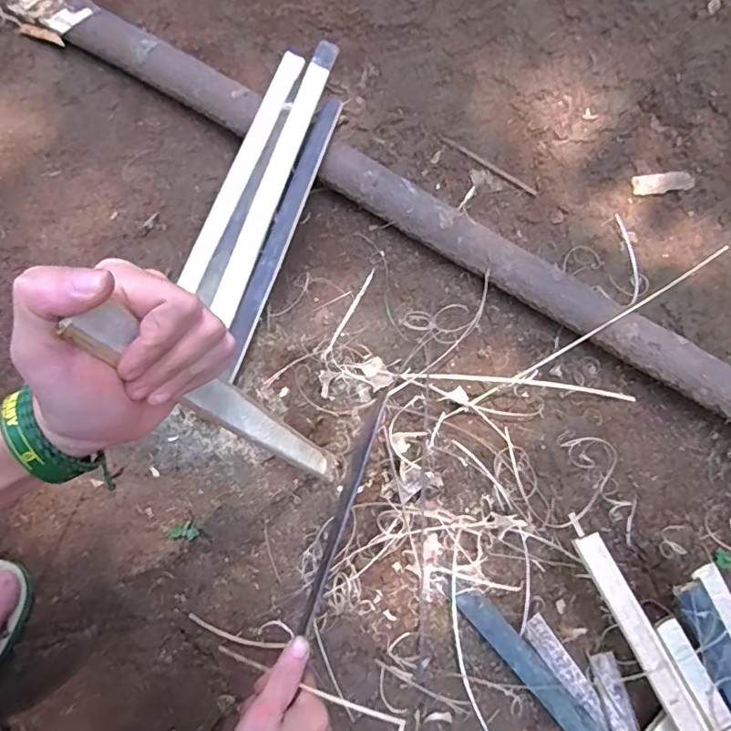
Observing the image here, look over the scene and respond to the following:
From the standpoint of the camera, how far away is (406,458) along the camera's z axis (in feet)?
1.999

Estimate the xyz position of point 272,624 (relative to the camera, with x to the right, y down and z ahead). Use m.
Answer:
(-0.099, 0.278, 0.563)

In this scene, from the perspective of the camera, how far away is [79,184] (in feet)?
2.328

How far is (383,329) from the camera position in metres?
0.666

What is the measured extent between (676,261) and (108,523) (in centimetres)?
79.0

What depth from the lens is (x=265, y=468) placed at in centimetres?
60.6

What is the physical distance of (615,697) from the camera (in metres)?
0.568

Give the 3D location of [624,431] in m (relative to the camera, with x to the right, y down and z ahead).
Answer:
(0.322, 0.082, 0.652)

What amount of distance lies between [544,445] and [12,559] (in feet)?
2.027

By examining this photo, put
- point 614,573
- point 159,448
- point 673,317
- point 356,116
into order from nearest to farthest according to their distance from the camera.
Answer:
point 614,573 < point 159,448 < point 673,317 < point 356,116

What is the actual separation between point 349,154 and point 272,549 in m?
0.488

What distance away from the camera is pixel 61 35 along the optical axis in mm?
740

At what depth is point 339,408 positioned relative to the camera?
2.069ft

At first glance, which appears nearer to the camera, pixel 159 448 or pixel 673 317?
pixel 159 448

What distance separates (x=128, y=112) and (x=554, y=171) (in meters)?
0.605

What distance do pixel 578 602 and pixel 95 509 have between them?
0.560 metres

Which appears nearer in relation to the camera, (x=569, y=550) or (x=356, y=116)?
(x=569, y=550)

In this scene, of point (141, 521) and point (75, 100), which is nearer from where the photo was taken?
point (141, 521)

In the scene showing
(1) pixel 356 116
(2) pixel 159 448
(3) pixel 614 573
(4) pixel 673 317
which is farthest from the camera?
(1) pixel 356 116

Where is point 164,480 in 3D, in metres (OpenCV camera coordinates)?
(-0.229, 0.131, 0.599)

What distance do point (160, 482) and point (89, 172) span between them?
1.423ft

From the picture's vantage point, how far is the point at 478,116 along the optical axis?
751 mm

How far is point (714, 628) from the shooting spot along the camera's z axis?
52.6 centimetres
